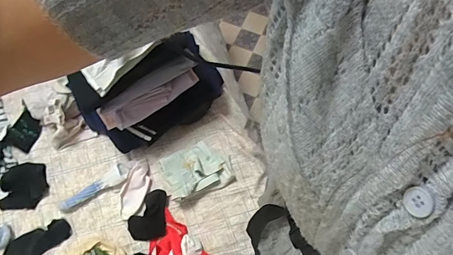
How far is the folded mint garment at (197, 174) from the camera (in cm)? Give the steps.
Edge pixels: (164, 180), (230, 157)
Real span ≈ 17.3 cm
Span in pixels = √((230 − 164)² + (180 − 157)²) = 70 px
Focal length ≈ 340 px
Distance from the camera = focal length × real span / span in pixels = 340 × 17.3 / 70 = 84.0 cm
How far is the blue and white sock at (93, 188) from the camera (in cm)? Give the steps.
Edge pixels: (62, 211), (127, 166)
Real span ≈ 19.8 cm
Span in pixels = √((127 − 62)² + (211 − 166)²) = 79 px
Distance from the camera = focal length × real span / span in pixels = 340 × 19.8 / 79 = 85.2 cm
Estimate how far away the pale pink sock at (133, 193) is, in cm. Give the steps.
Edge pixels: (146, 159), (122, 219)
Real span ≈ 16.3 cm
Span in pixels = √((146 − 122)² + (219 − 159)²) = 65 px
Distance from the camera = focal length × real span / span in pixels = 340 × 16.3 / 65 = 85.3 cm
